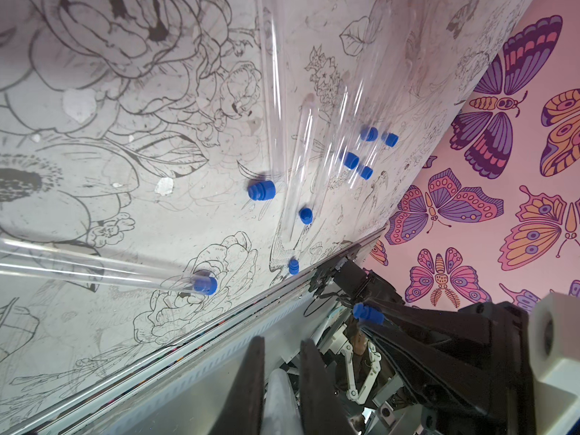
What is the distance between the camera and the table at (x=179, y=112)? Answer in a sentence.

Relative to the camera, the table at (x=179, y=112) sits at a depth of 5.1 in.

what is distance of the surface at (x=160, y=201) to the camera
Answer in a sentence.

The surface at (x=160, y=201) appears at a camera distance of 6.0 in.

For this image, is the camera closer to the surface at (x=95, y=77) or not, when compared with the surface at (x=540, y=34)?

yes

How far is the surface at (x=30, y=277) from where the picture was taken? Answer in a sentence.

From the viewpoint of this photo, the surface at (x=30, y=277) is 4.8 in away.

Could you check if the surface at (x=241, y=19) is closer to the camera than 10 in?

yes

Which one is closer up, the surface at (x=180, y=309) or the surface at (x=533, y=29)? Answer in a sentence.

Of the surface at (x=533, y=29) and the surface at (x=180, y=309), the one nearer the lens is the surface at (x=180, y=309).

